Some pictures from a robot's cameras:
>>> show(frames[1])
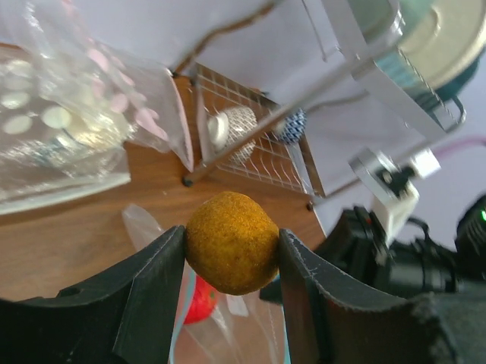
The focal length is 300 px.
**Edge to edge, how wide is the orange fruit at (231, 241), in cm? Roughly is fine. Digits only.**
5

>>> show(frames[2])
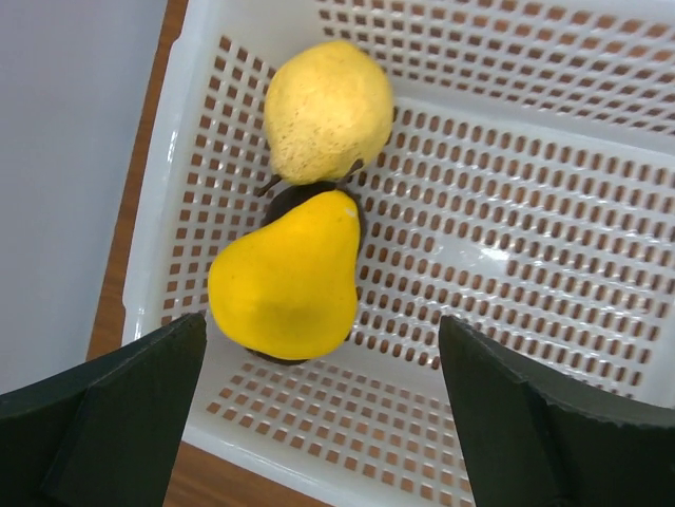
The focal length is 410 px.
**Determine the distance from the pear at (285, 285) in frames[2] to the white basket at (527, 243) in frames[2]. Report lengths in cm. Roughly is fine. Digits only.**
17

